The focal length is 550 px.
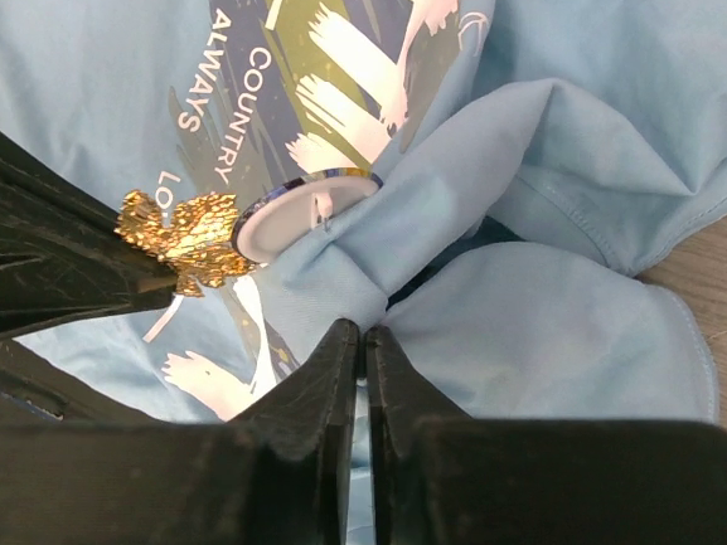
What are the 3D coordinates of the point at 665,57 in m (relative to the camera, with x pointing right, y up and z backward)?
(0.115, 0.082, -0.204)

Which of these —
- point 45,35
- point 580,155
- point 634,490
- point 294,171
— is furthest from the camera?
point 45,35

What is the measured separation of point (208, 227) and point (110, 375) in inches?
8.91

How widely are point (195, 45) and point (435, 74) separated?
170mm

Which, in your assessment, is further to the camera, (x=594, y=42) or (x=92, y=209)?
(x=594, y=42)

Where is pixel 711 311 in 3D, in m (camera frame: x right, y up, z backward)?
(0.143, -0.016, -0.219)

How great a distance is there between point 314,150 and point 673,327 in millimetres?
183

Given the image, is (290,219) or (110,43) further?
(110,43)

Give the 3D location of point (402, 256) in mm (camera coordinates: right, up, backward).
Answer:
(11, 5, -156)

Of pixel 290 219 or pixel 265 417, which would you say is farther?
pixel 290 219

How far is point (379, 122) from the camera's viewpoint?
0.878ft

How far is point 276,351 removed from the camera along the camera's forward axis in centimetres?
29.6

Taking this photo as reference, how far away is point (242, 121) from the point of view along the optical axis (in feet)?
0.972

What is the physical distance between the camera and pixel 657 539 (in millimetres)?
30

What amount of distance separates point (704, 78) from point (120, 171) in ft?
0.993

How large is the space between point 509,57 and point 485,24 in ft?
0.154

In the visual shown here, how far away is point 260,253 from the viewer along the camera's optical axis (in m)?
0.164

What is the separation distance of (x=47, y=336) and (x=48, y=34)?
0.630ft

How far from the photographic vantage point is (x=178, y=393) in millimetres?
315

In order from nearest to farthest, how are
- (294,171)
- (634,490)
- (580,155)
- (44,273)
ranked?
1. (634,490)
2. (44,273)
3. (580,155)
4. (294,171)

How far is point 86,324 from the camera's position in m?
0.344

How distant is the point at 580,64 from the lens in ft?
0.739

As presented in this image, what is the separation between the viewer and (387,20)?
26.2 cm
